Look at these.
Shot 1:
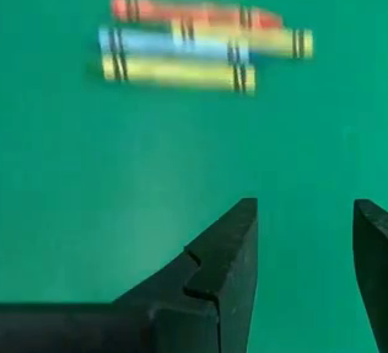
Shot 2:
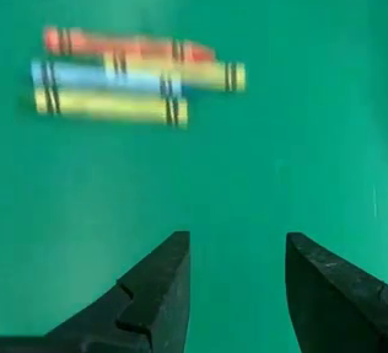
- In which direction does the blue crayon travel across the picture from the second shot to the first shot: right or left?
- Right.
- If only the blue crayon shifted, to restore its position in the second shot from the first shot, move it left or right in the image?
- Left.
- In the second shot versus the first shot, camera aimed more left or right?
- Right.
